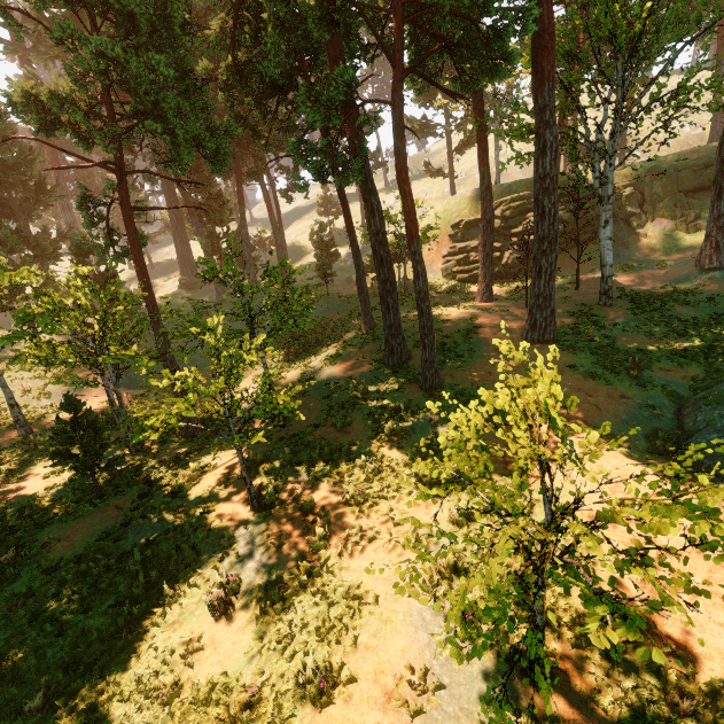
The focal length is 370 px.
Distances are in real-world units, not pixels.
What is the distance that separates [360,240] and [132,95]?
45.1 m

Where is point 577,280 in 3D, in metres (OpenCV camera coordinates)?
(14.50, -5.45, 24.66)

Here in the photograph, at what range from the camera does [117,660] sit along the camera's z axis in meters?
7.20

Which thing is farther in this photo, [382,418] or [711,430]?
[382,418]

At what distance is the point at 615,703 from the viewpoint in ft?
18.7

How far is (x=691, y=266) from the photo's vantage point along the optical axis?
25893mm

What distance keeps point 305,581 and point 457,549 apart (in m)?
3.47

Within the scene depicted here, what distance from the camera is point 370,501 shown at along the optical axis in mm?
9936

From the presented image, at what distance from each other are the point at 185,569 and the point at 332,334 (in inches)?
725

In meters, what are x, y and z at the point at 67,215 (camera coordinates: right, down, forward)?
(-33.64, -16.72, 42.01)

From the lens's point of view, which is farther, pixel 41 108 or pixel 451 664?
pixel 41 108

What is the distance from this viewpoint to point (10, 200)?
98.7 ft

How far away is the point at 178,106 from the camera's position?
1440 cm

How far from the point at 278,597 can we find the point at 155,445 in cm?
1176

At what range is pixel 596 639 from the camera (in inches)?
112

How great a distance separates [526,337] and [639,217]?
2624cm

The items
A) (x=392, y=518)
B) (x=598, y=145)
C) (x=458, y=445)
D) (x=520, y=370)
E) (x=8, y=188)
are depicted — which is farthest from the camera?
(x=8, y=188)

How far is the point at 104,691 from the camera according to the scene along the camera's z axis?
662 cm

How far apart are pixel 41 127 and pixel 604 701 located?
24.3m

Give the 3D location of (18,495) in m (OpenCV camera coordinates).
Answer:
(-12.57, 4.89, 13.47)

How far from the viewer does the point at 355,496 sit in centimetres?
1003

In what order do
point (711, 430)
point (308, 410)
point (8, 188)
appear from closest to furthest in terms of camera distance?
point (711, 430), point (308, 410), point (8, 188)

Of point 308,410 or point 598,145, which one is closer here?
point 308,410
